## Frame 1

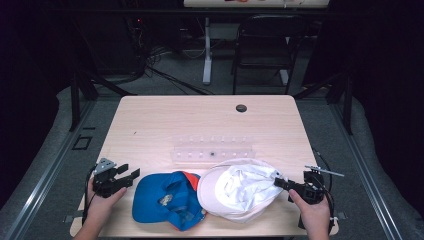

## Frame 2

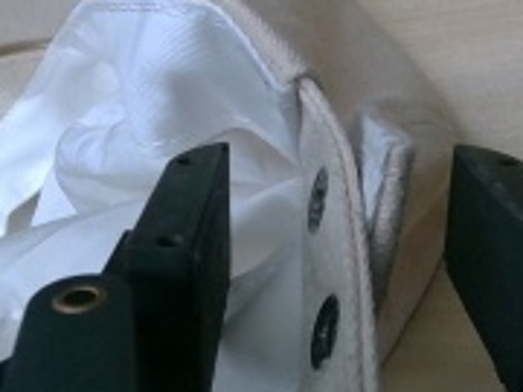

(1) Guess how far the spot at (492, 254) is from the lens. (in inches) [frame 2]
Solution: 3.3 in
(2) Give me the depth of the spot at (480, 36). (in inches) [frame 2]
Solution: 6.7 in
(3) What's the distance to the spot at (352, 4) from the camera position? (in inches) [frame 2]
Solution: 7.6 in
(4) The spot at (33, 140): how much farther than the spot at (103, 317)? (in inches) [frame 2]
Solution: 6.3 in
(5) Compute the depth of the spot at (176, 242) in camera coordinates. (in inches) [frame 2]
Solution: 2.9 in
